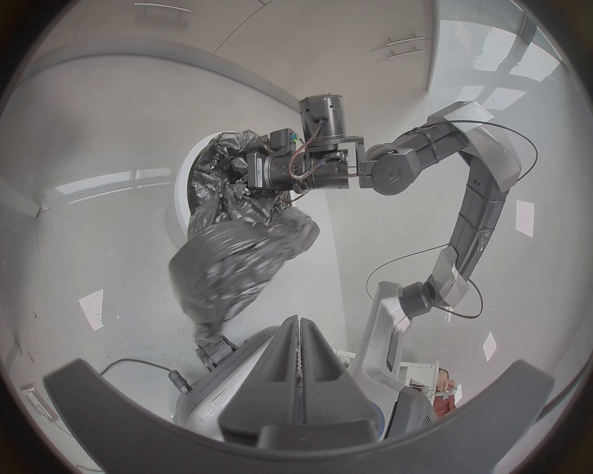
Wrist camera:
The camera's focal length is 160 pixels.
Could you estimate how far the spot at pixel [363, 104] is from the camera?
728 mm

Work out how far the spot at pixel [360, 294] is from the camera's viewpoint.
1080 mm

The spot at pixel [198, 346] vs the spot at pixel [414, 272], which is nearer the lens?
the spot at pixel [198, 346]

As seen in the photo, which lies farther from the camera: the spot at pixel [244, 101] or the spot at pixel [158, 219]?
the spot at pixel [244, 101]

